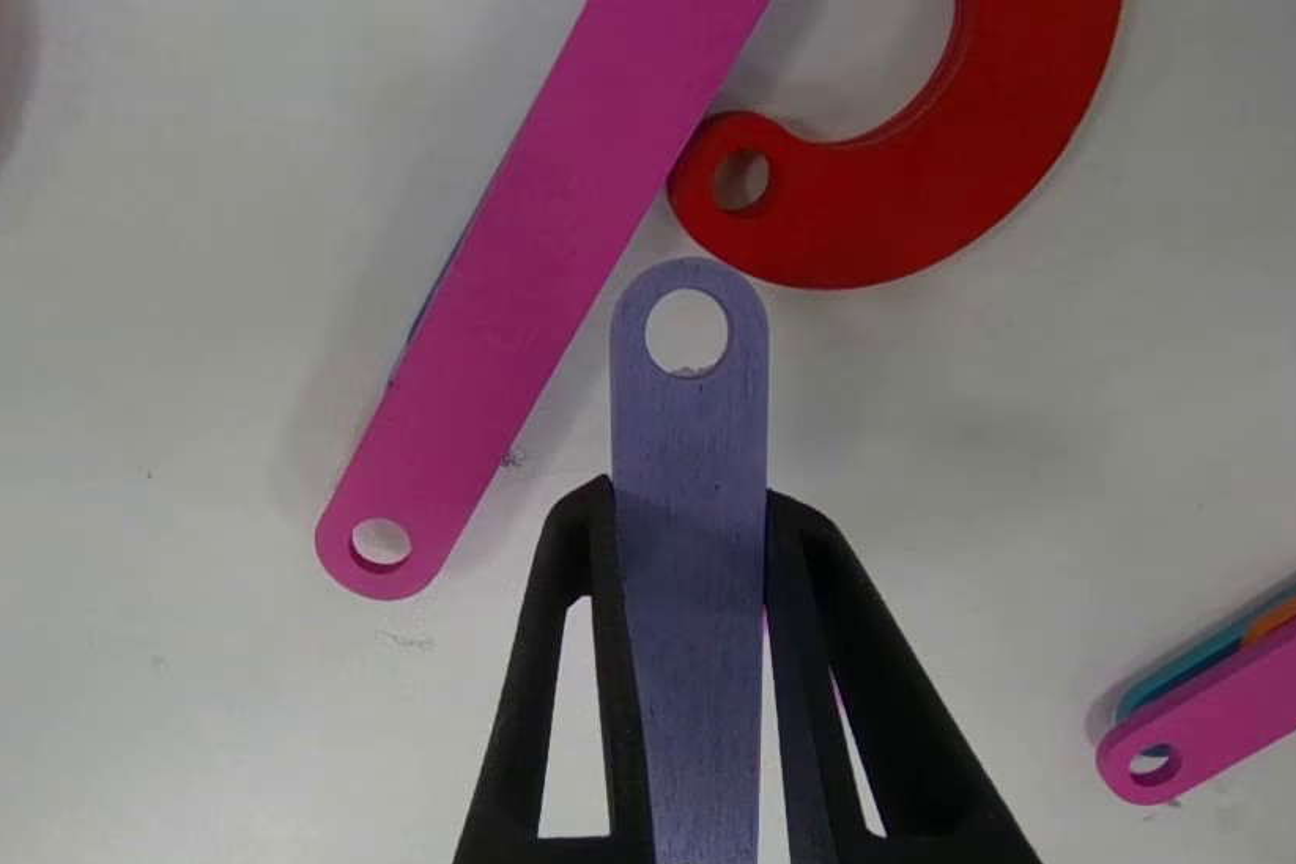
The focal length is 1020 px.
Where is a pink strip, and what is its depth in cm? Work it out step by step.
Location: (651, 52)
Opposite edges: (462, 240), (587, 311)
Size in the image = sqrt((587 - 462)^2 + (311 - 240)^2) = 144 px
True size ≈ 1.9 cm
Depth = focal length * true size / size in the image = 1020 * 1.9 / 144 = 13.5 cm
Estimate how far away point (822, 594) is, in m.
0.11
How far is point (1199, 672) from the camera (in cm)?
18.7
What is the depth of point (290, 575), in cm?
17.2
